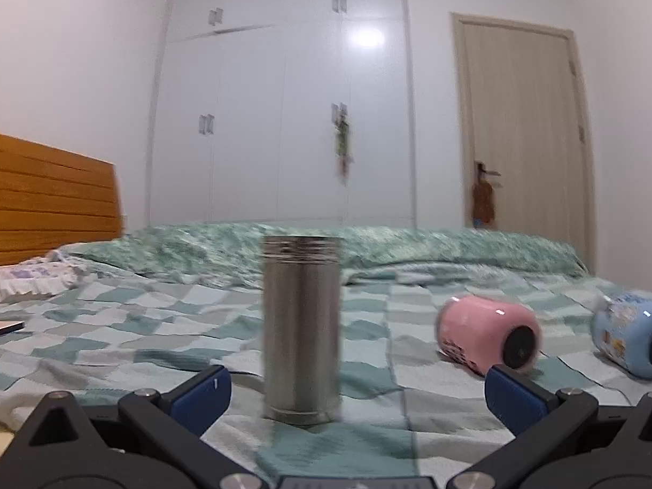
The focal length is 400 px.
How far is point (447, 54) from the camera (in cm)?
230.5
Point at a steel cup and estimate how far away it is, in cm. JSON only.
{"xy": [301, 328], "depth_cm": 28.6}
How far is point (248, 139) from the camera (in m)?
2.373
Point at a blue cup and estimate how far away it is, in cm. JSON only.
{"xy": [637, 335], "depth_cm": 33.1}
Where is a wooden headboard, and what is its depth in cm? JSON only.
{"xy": [24, 196], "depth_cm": 118.9}
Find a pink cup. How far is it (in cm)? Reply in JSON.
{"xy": [489, 336], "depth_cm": 37.3}
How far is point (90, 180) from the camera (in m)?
1.701
